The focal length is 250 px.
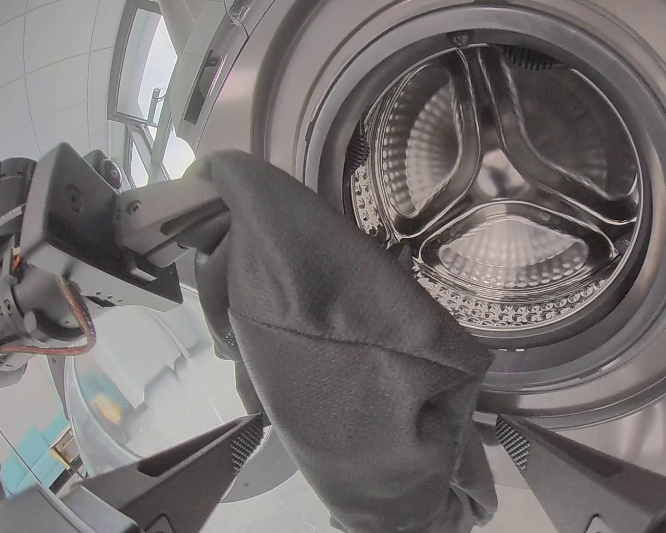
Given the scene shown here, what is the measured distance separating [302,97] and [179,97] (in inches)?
9.25

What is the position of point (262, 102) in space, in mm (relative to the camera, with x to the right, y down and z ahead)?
(-74, -164, 227)

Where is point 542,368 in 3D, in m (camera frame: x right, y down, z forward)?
(0.195, 0.094, 0.170)

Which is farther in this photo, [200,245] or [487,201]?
[487,201]

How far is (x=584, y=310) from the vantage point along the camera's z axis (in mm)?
171

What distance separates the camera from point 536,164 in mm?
304

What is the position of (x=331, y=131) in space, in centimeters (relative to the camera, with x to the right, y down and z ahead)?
(-0.4, -11.5, 20.2)

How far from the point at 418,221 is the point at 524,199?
21.9cm

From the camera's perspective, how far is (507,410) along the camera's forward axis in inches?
8.21

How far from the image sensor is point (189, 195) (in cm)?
10.7

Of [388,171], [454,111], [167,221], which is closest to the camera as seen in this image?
[167,221]

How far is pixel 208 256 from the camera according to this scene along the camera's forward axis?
118 mm

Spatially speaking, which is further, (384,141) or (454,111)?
(384,141)

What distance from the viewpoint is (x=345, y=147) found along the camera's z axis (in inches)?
9.43

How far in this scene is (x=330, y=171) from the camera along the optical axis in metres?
0.247

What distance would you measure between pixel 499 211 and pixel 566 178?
131 millimetres

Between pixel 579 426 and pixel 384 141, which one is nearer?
pixel 579 426

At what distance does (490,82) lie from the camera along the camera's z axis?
12.11 inches

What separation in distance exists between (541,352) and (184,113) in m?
0.526

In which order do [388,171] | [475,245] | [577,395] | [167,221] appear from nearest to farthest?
[167,221], [577,395], [475,245], [388,171]

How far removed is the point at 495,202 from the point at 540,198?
0.266 feet

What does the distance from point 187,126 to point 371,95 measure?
0.281 meters

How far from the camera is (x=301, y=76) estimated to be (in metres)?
0.194
